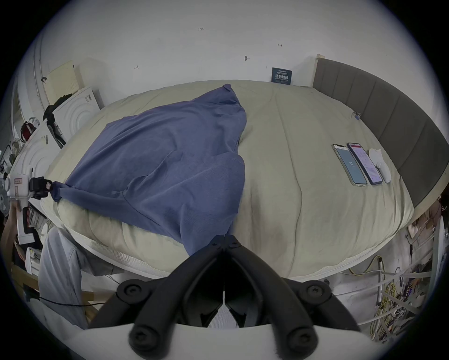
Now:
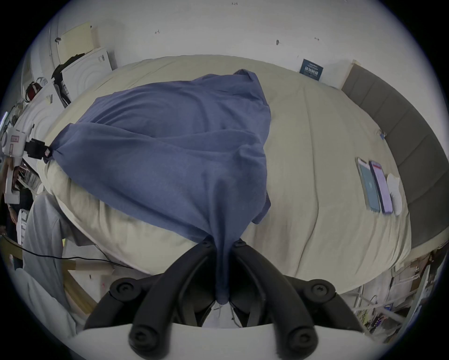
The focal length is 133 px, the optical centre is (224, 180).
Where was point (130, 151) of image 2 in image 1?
[140, 177]
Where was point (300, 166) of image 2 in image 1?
[279, 164]
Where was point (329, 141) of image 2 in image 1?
[304, 137]
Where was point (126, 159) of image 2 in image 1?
[137, 183]
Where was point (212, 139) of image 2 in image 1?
[204, 157]
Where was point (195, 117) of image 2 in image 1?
[187, 142]
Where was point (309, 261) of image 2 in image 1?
[304, 236]
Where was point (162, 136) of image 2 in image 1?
[164, 162]
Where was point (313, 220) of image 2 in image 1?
[299, 203]
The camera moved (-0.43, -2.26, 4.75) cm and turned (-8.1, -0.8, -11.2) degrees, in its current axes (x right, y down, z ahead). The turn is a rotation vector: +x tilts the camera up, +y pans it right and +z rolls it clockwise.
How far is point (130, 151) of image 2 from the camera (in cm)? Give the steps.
Match in image 1: (140, 177)
Lens distortion: too large to triangulate
Depth by eye ≈ 17.1 cm
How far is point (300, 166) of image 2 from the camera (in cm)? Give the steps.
Match in image 1: (279, 164)
Lens distortion: too large to triangulate
Depth by eye ≈ 19.9 cm
